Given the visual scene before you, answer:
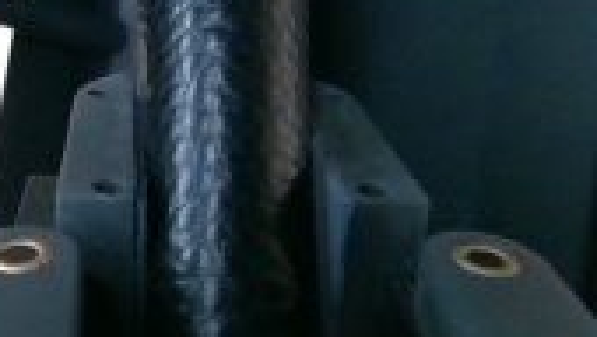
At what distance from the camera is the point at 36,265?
70 millimetres

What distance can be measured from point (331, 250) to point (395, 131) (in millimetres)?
96

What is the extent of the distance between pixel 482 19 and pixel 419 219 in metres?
0.097

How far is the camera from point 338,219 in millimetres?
82

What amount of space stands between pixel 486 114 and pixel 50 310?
0.120 meters

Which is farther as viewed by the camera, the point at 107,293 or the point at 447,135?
the point at 447,135

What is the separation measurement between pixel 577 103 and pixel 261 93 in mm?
89

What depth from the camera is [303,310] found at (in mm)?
86

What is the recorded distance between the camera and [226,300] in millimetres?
82

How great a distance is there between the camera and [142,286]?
0.265ft

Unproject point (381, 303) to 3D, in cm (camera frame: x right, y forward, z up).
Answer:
(0.8, 8.4, -1.4)

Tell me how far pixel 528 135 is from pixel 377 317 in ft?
0.289

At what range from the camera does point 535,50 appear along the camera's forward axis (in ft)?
0.530

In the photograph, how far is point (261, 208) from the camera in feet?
0.280

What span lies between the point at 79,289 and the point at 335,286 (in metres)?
0.028

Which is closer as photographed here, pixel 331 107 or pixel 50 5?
pixel 331 107

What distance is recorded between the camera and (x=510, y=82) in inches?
6.44

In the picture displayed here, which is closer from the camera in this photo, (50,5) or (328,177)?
(328,177)

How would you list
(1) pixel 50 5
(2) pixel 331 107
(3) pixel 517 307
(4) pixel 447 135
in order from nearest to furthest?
(3) pixel 517 307 → (2) pixel 331 107 → (4) pixel 447 135 → (1) pixel 50 5

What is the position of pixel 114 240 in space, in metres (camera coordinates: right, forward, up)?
(-0.019, 0.078, -0.008)

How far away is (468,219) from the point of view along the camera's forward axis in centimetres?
16.6

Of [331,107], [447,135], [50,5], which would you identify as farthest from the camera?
[50,5]

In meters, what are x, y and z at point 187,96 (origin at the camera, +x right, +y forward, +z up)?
(-0.013, 0.086, 0.008)
